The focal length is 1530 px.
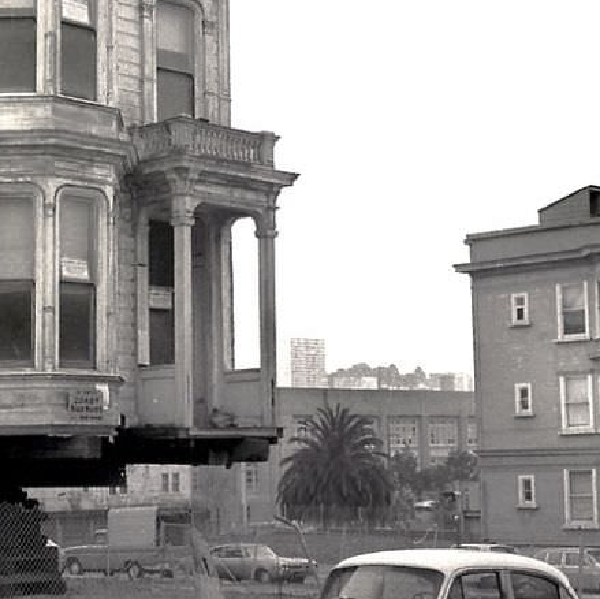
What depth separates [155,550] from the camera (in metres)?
47.6

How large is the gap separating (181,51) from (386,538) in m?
29.8

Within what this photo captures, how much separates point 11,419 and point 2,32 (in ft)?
18.2

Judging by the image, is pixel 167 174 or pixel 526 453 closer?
pixel 167 174

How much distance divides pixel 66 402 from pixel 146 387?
2350mm

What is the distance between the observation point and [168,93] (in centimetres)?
2441

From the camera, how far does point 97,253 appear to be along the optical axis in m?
21.7

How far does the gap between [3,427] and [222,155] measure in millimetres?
5453

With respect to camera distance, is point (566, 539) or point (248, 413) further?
point (566, 539)

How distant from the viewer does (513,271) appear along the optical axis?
5609 cm

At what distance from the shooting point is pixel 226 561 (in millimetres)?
45538

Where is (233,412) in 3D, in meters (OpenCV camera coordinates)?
(-1.07, 1.79, 24.27)

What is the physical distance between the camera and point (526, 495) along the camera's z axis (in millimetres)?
55132

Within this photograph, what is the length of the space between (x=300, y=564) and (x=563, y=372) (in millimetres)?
14434

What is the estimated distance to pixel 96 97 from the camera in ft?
72.3

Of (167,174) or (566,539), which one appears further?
(566,539)

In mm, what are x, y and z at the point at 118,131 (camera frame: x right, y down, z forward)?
(-2663, -2455, 22229)

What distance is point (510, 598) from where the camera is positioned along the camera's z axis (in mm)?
13625

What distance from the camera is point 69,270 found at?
21.5 m

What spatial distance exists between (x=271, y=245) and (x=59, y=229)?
12.5 feet

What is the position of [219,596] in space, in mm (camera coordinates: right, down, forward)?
(-897, 3299, 16978)
